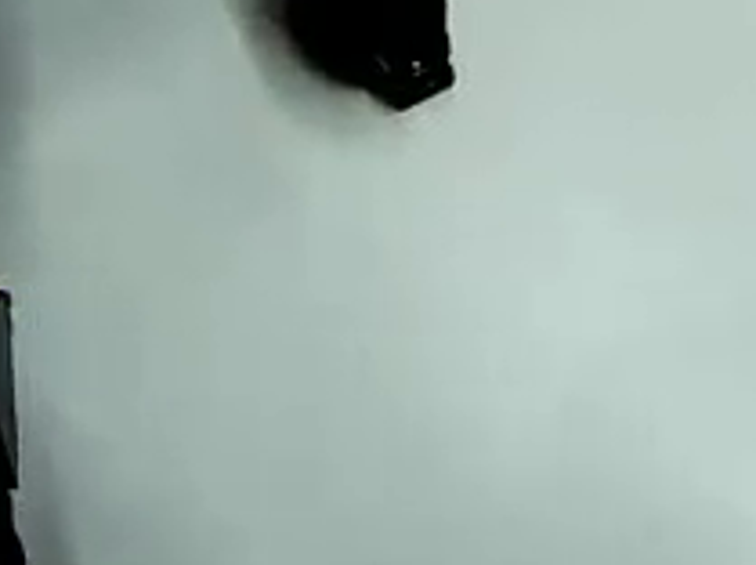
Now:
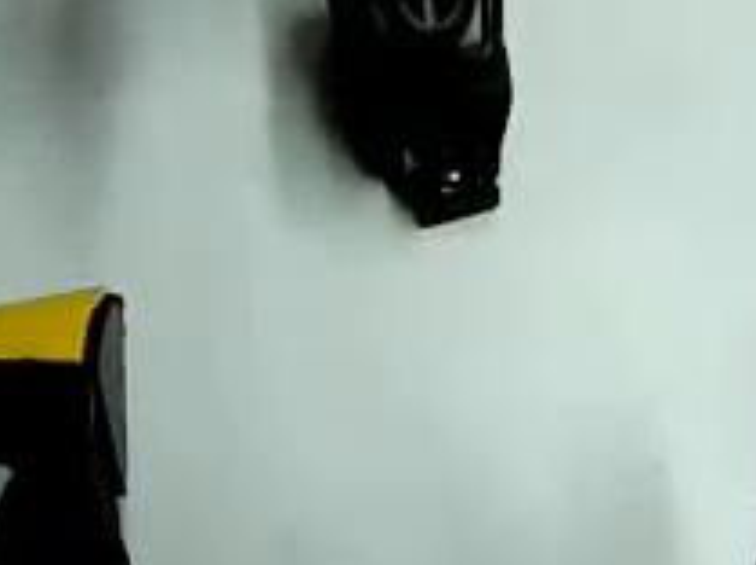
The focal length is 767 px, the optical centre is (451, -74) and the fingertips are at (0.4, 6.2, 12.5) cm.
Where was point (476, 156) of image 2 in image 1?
[431, 44]
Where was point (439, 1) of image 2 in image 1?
out of view
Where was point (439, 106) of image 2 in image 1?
[397, 16]
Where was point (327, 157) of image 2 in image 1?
[311, 79]
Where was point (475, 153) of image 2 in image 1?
[431, 42]
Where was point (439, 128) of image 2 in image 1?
[400, 32]
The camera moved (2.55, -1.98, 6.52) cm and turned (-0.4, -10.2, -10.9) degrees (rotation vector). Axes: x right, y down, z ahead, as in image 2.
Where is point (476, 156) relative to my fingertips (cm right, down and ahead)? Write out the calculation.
Match in image 1: (431, 44)
Lens distortion: small
With the camera's turn undone = (431, 44) rotated by (0.4, 10.2, 10.9) degrees = (546, 47)
Shift in y = 47 − 156 = -109 px
Pixels from centre = 47 − (-74) = 121 px
Depth = (focal length × move down − pixels from centre × move ahead) / shift = (767 × (-1.98) − 121 × 6.52) / (-109) = (-1518.66 − 788.92) / (-109) = -2307.58 / (-109) = 21.2 cm
Right of the camera ≈ 0.7 cm
Down from the camera ≈ 6.6 cm
Offset = (right, down, depth) − fingertips = (0.7, 6.6, 21.2) − (0.4, 6.2, 12.5) = (0.3, 0.4, 8.7) cm
Between the fingers? no
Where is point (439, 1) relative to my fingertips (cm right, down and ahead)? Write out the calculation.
Match in image 1: out of view, so can't triangulate
Estimated depth ≈ 19.1 cm
Right of the camera = (x − centre x) × depth / focal length = (439 − 451) × 19.1 / 767 = -0.3 cm
Down from the camera = (y − centre y) × depth / focal length = (1 − (-74)) × 19.1 / 767 = 1.9 cm
Offset = (right, down, depth) − fingertips = (-0.3, 1.9, 19.1) − (0.4, 6.2, 12.5) = (-0.7, -4.3, 6.6) cm
Between the fingers? no
